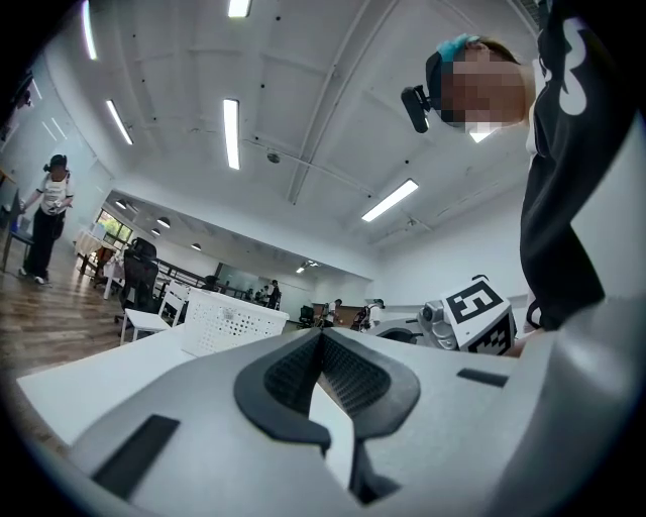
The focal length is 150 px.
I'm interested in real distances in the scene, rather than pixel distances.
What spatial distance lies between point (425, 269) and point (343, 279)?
3.10m

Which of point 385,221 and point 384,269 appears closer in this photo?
point 385,221

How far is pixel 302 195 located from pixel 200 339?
11.388 ft

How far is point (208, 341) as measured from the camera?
37.1 cm

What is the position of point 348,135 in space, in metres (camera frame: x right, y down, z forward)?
(0.419, -1.883, 1.975)

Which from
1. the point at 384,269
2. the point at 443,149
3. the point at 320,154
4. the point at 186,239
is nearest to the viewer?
the point at 443,149

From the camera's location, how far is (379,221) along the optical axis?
11.527 feet

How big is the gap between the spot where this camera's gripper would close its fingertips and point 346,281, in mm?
5350

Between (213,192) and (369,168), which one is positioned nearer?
(369,168)

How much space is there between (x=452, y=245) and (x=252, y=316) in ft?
10.96

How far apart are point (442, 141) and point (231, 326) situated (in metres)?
2.97

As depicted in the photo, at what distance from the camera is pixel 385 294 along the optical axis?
3590mm

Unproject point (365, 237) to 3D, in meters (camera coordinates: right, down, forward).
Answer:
(1.273, -0.558, 4.271)

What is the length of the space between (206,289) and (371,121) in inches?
132.74

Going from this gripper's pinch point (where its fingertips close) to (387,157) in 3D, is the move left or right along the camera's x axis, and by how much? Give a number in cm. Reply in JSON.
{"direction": "right", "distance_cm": 105.7}

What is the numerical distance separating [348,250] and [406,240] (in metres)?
1.50

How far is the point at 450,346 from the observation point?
114 mm

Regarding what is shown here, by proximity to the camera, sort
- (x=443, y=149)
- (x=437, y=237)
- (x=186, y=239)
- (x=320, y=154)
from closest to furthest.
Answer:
(x=443, y=149)
(x=320, y=154)
(x=437, y=237)
(x=186, y=239)

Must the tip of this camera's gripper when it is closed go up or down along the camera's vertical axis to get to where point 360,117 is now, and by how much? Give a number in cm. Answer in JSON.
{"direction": "up", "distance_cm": 201.6}

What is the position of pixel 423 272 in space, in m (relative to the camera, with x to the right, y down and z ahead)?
(2.116, 0.314, 2.819)

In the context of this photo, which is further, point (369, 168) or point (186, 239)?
point (186, 239)

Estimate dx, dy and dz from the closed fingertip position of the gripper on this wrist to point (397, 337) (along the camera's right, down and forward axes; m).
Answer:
(0.096, 0.058, 0.073)

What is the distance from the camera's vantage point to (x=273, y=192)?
3.60 meters

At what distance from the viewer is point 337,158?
239.4 centimetres

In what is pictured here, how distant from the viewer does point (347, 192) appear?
3.06m

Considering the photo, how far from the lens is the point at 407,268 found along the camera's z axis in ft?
10.62

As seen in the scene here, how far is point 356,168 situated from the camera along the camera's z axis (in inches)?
97.84
